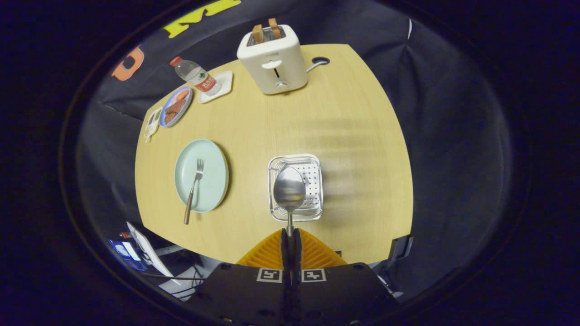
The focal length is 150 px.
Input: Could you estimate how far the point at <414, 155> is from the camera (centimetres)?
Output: 34.0 centimetres
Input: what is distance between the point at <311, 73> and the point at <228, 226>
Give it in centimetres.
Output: 52.4 centimetres
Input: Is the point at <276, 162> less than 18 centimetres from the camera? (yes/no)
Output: No
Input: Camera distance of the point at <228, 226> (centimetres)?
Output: 30.3 centimetres
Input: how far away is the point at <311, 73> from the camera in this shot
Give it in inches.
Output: 13.4 inches
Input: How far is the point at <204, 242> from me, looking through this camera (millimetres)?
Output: 308 millimetres
